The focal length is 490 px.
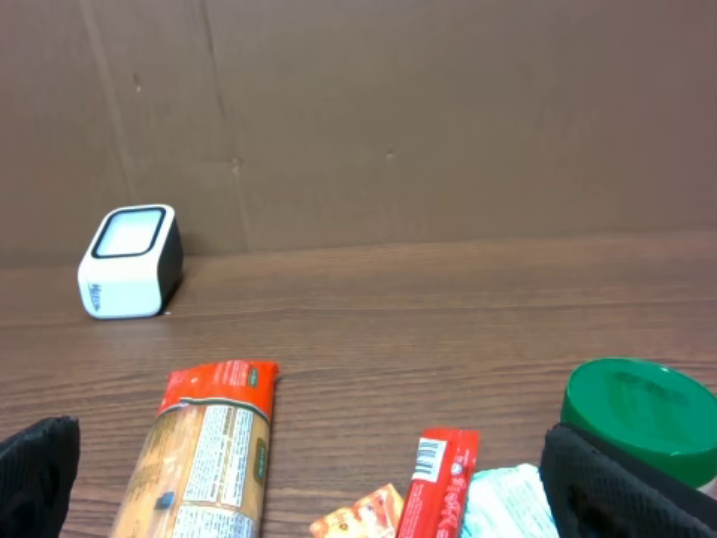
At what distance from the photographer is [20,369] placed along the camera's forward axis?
43.2cm

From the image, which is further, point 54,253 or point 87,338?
point 54,253

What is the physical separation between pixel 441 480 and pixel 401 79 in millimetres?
438

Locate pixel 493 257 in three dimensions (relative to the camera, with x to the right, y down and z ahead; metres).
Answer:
(0.156, -0.013, 0.583)

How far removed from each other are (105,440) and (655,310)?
0.48 metres

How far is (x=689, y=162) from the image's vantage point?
590mm

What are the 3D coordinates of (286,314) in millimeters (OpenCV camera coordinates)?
(-75, 47, 495)

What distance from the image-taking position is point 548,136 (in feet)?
1.90

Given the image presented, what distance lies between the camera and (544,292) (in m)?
0.50

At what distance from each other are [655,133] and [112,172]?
2.159 feet

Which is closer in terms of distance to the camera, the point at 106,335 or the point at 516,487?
the point at 516,487

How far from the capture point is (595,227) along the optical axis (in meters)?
0.63

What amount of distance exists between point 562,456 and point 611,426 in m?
0.16

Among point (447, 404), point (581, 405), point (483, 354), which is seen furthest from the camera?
point (483, 354)

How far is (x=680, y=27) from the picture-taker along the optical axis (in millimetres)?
530

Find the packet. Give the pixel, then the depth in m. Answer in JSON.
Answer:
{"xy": [208, 455], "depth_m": 0.285}

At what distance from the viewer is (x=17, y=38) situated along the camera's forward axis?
0.54 metres

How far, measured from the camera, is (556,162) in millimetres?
593
